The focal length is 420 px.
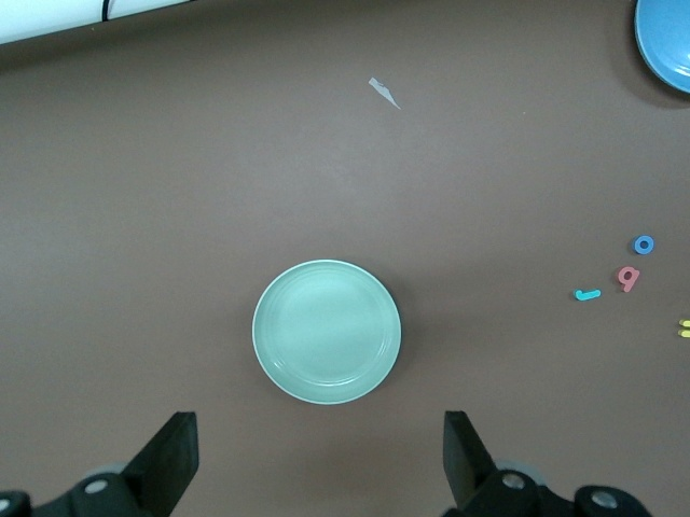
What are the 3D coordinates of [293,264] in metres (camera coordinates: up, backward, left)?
(-0.002, -0.571, 0.074)

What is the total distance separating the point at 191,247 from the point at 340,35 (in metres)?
0.344

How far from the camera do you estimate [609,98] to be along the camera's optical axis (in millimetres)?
532

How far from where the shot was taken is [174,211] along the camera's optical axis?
22.39 inches

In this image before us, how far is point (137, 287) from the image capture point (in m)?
0.582

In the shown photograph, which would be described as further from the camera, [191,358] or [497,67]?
[191,358]

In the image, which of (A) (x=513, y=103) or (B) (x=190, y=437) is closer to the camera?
(B) (x=190, y=437)

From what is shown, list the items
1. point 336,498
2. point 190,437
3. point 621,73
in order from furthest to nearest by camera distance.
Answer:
point 336,498 > point 621,73 > point 190,437

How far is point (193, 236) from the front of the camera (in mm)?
571

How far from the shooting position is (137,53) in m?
0.548

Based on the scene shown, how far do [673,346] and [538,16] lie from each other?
1.549 feet

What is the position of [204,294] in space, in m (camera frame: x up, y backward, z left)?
(-0.044, -0.580, 0.200)

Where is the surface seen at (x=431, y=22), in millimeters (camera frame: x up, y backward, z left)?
(309, -530, -107)

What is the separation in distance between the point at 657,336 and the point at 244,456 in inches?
23.62

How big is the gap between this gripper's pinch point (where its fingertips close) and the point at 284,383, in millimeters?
422

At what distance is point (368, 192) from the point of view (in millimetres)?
557

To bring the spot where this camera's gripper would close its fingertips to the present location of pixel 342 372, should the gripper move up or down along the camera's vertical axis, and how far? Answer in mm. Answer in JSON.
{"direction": "down", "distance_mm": 88}

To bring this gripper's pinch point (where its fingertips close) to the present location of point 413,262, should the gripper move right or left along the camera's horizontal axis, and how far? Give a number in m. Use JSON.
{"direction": "right", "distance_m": 0.098}

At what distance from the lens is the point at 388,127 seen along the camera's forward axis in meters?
0.547

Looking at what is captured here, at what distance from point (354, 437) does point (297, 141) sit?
419 mm

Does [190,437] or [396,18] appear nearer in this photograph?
[190,437]

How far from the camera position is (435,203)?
0.555 metres

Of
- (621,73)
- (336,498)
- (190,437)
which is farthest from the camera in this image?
(336,498)

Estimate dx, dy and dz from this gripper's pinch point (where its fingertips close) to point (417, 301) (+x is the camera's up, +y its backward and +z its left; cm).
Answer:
(1.1, -40.6, -10.5)

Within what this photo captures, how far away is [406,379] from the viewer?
582 mm

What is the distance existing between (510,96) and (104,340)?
2.131 ft

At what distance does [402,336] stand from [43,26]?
62.4 centimetres
